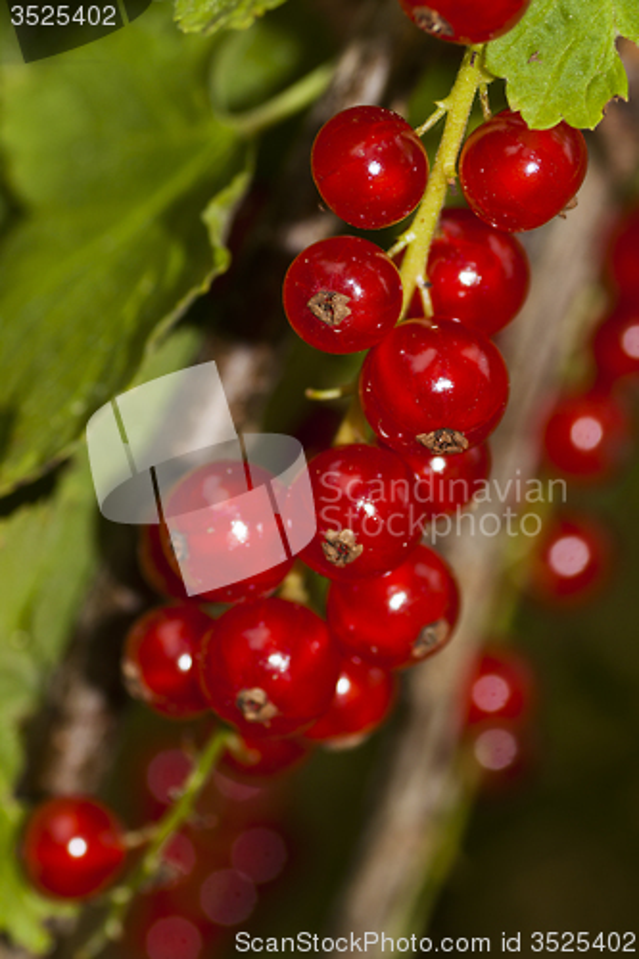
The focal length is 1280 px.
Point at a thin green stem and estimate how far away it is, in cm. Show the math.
Position in the image: (440, 175)
Opposite edges: (403, 315), (476, 50)
Apparent size = sqrt((476 - 403)^2 + (315 - 50)^2) = 275 px
Actual size ≈ 1.8 cm
Distance = focal length * actual size / apparent size = 1280 * 1.8 / 275 = 8.4 cm
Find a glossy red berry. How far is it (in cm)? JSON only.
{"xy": [434, 386], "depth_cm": 8.2}
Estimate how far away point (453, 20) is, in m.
0.076
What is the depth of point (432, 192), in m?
0.084
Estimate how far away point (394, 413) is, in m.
0.084
